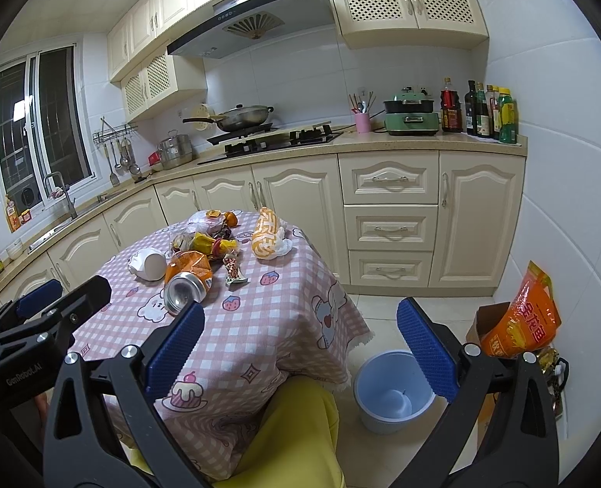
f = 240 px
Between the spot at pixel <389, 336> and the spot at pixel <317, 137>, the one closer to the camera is the spot at pixel <389, 336>.
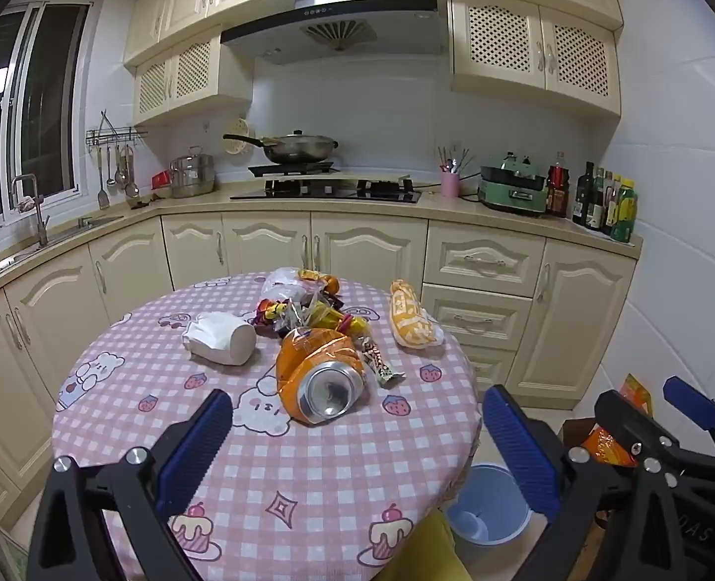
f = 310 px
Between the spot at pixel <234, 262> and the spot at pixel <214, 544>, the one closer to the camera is the spot at pixel <214, 544>.
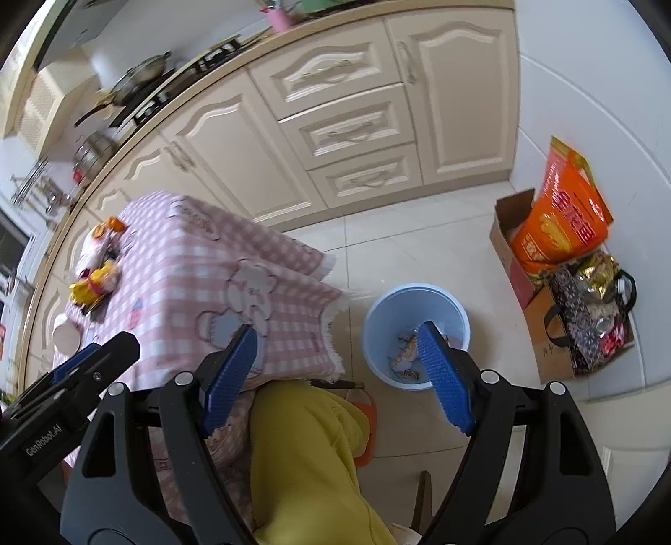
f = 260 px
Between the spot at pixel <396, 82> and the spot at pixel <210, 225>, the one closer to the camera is the spot at pixel <210, 225>.
